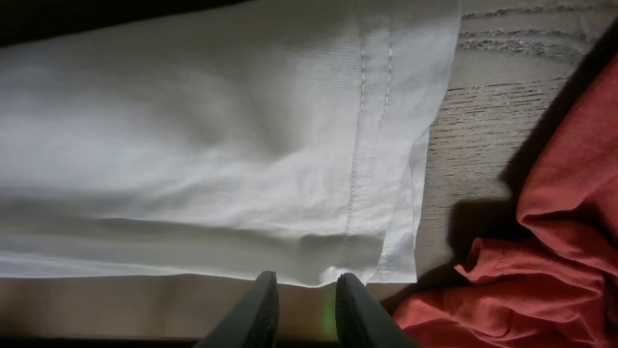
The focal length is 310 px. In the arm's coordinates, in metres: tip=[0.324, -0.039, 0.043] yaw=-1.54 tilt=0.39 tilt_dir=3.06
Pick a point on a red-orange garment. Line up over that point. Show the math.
Red-orange garment: at (537, 301)
Where the gripper would land: (312, 173)
Error right in the picture ≈ 0.117 m
Error up in the picture ≈ -0.067 m
Picture right, in the arm's axes = (cos(yaw), sin(yaw)) = (cos(-1.54), sin(-1.54)) = (0.031, -1.000)
Picture up, in the arm's axes = (-sin(yaw), cos(yaw)) = (1.000, 0.031)
Move = error right × picture right + error up × picture up = 0.117 × (0.031, -1.000) + (-0.067) × (1.000, 0.031) = (-0.063, -0.119) m
Goal = tip + move = (0.324, -0.039) + (-0.063, -0.119) = (0.261, -0.158) m
Length of the move = √((-0.063)² + (-0.119)²) = 0.135 m
Lined up before moving (within 0.02 m)? 0.135 ≥ 0.02, so no
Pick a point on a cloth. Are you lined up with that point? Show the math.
Cloth: at (213, 130)
Where the gripper would land: (312, 173)
Error right in the picture ≈ -0.036 m
Error up in the picture ≈ 0.021 m
Picture right, in the arm's axes = (cos(yaw), sin(yaw)) = (cos(-1.54), sin(-1.54)) = (0.031, -1.000)
Picture up, in the arm's axes = (-sin(yaw), cos(yaw)) = (1.000, 0.031)
Move = error right × picture right + error up × picture up = -0.036 × (0.031, -1.000) + 0.021 × (1.000, 0.031) = (0.020, 0.037) m
Goal = tip + move = (0.324, -0.039) + (0.020, 0.037) = (0.344, -0.002) m
Length of the move = √(0.020² + 0.037²) = 0.042 m
Lined up (within 0.02 m)? 0.042 ≥ 0.02, so no
